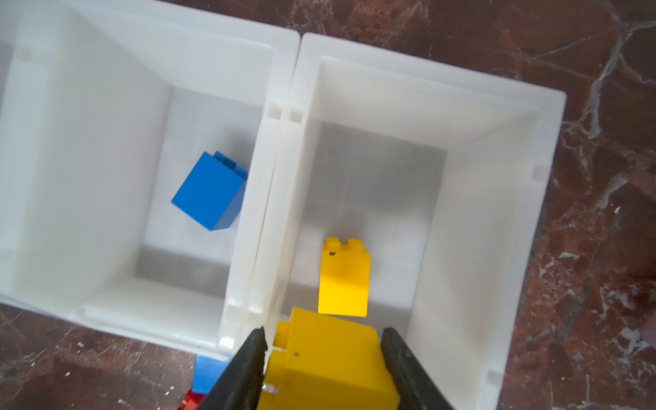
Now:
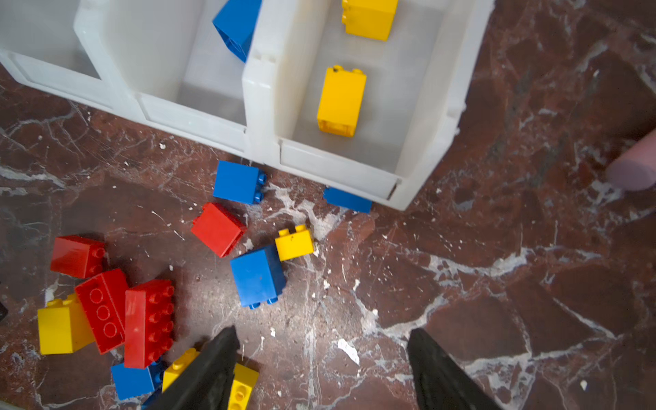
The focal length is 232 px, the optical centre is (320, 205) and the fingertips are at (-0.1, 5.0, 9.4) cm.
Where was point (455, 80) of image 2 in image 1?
[494, 336]
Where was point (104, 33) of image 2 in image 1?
[16, 287]
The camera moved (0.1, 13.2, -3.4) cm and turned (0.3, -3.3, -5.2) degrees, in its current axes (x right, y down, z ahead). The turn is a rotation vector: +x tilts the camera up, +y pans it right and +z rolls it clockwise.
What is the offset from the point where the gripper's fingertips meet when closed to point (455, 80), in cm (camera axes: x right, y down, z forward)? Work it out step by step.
In image 1: (494, 336)
Lens distortion: small
With the camera's turn undone = (494, 336) rotated by (-0.3, 3.3, 5.2) degrees = (503, 360)
Shift in y = 360 - 80 = 280 px
Pixels from centre = 360 - 205 = 155 px
Depth = (focal length · move down - pixels from centre · move ahead) / shift = (232 · 13.2 - 155 · (-3.4)) / 280 = (3062.4 - (-527)) / 280 = 3589.4 / 280 = 12.8 cm
Right of the camera ≈ 7.5 cm
Down from the camera ≈ -6.5 cm
From the fingertips = (right, down, depth) - fingertips = (7.5, -6.5, 12.8) - (-0.1, 5.0, 9.4) = (7.6, -11.5, 3.4) cm
Would the fingertips close on that exact spot? no
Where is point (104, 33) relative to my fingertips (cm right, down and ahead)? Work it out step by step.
In image 1: (16, 287)
Lens distortion: small
With the camera's turn undone = (16, 287) rotated by (-0.3, 3.3, 5.2) degrees = (44, 257)
Shift in y = 257 - 33 = 224 px
Pixels from centre = 257 - 205 = 52 px
Depth = (focal length · move down - pixels from centre · move ahead) / shift = (232 · 13.2 - 52 · (-3.4)) / 224 = (3062.4 - (-176.8)) / 224 = 3239.2 / 224 = 14.5 cm
Right of the camera ≈ -13.6 cm
Down from the camera ≈ -10.1 cm
From the fingertips = (right, down, depth) - fingertips = (-13.6, -10.1, 14.5) - (-0.1, 5.0, 9.4) = (-13.5, -15.1, 5.1) cm
Would the fingertips close on that exact spot? no
